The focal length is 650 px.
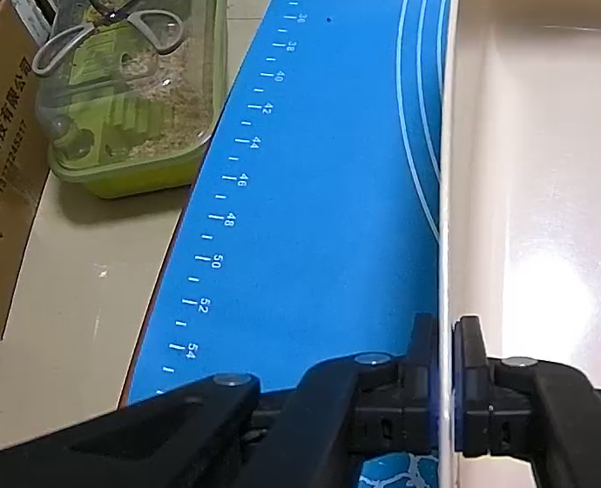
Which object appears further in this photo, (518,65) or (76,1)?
(76,1)

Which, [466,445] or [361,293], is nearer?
[466,445]

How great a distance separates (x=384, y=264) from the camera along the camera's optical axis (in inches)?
10.07

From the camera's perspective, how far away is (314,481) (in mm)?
67

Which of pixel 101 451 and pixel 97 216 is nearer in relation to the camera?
pixel 101 451

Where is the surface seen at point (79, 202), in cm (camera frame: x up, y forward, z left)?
(5.0, 85.4, 30.5)

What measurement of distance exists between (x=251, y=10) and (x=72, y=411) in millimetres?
629

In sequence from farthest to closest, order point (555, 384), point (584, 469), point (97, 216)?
point (97, 216) > point (555, 384) > point (584, 469)

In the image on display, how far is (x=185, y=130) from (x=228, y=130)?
0.496 m

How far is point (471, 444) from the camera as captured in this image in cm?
9.9

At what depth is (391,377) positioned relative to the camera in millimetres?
110

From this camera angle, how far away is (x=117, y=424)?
0.253ft

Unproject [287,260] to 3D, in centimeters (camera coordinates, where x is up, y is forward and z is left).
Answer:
(-0.7, 26.4, 0.5)

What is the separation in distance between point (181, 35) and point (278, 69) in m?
0.466

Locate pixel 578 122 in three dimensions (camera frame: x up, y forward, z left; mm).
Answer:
(54, 265, -122)

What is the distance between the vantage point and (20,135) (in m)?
0.805

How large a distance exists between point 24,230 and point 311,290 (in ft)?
2.274

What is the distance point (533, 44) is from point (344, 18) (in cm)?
9.7

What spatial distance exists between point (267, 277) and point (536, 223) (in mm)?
110

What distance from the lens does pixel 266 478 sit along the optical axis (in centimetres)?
6.8

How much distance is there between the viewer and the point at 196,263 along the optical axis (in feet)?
0.885

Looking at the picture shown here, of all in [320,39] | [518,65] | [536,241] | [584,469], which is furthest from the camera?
[320,39]

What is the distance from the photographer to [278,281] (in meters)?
0.260
